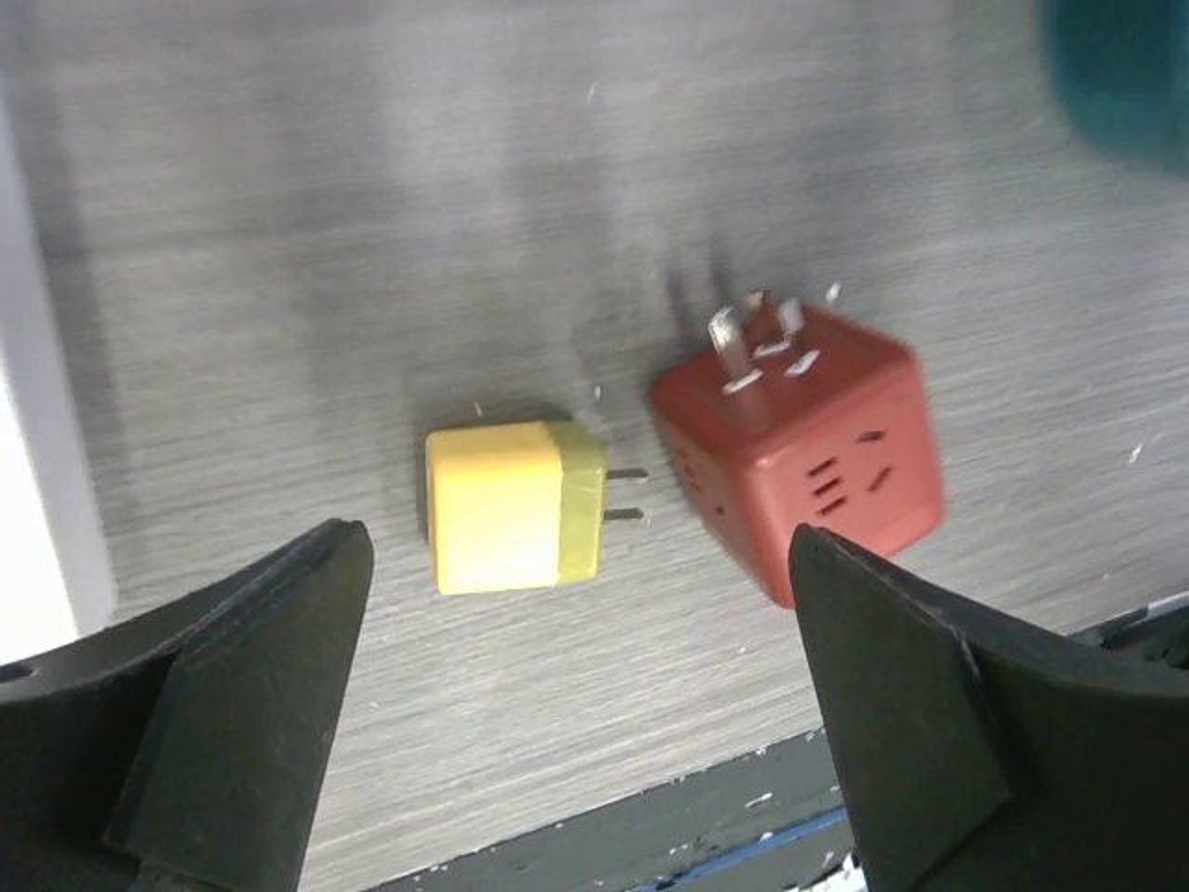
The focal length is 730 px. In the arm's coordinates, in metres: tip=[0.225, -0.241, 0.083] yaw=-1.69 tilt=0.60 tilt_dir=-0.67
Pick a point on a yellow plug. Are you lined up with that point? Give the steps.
Yellow plug: pixel (511, 506)
Going straight down, the gripper lands at: (528, 468)
Offset right in the picture ≈ -0.005 m
Offset up in the picture ≈ -0.010 m
Picture right, in the arm's axes = (cos(yaw), sin(yaw)) = (cos(-1.69), sin(-1.69)) = (-0.119, -0.993)
Picture up, in the arm's axes = (-sin(yaw), cos(yaw)) = (0.993, -0.119)
Move = offset right × picture right + offset up × picture up = -0.005 × (-0.119, -0.993) + (-0.010) × (0.993, -0.119) = (-0.009, 0.006) m
Target = tip + move = (0.225, -0.241) + (-0.009, 0.006) = (0.216, -0.235) m
Distance to move = √((-0.009)² + 0.006²) = 0.011 m
Lined up (within 0.02 m)? 0.011 < 0.02, so yes
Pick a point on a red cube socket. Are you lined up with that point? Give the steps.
Red cube socket: pixel (799, 458)
Going straight down, the gripper lands at: (528, 468)
Offset right in the picture ≈ 0.058 m
Offset up in the picture ≈ 0.007 m
Picture right, in the arm's axes = (cos(yaw), sin(yaw)) = (cos(-1.69), sin(-1.69)) = (-0.119, -0.993)
Picture up, in the arm's axes = (-sin(yaw), cos(yaw)) = (0.993, -0.119)
Move = offset right × picture right + offset up × picture up = 0.058 × (-0.119, -0.993) + 0.007 × (0.993, -0.119) = (0.000, -0.058) m
Target = tip + move = (0.225, -0.241) + (0.000, -0.058) = (0.225, -0.299) m
Distance to move = √(0.000² + (-0.058)²) = 0.058 m
Lined up (within 0.02 m)? 0.058 ≥ 0.02, so no
